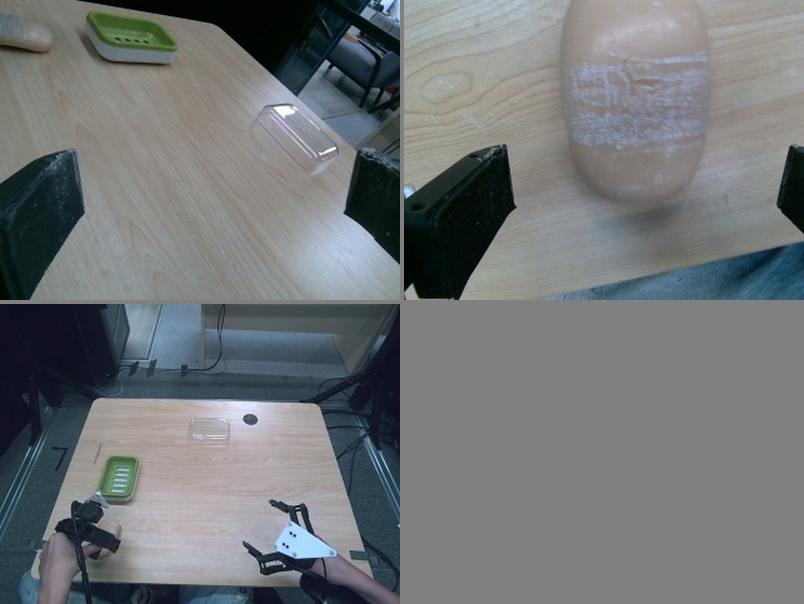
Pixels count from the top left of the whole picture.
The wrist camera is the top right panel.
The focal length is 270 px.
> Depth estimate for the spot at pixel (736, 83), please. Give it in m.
It's about 0.119 m away.
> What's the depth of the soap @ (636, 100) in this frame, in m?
0.097 m from the camera.
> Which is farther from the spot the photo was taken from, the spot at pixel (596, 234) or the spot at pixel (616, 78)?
The spot at pixel (596, 234) sits farther back.
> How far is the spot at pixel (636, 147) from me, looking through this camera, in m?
The depth is 0.102 m.
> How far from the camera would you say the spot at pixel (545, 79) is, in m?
0.123 m, roughly.
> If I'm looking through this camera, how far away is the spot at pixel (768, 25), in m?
That's 0.111 m.
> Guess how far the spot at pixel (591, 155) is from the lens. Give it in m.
Approximately 0.106 m.
